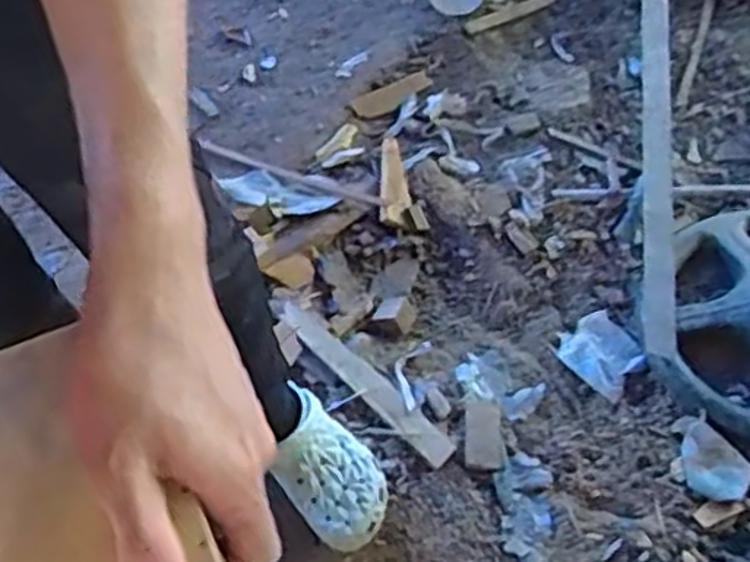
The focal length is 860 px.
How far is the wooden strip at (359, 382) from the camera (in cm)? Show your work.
Endpoints: (282, 301), (448, 460)
Actual span ≈ 32.1 cm
Span in pixels = √((448 - 282)² + (460 - 301)²) = 230 px
Distance from the camera = focal length · actual span / span in pixels = 860 · 32.1 / 230 = 120.0 cm
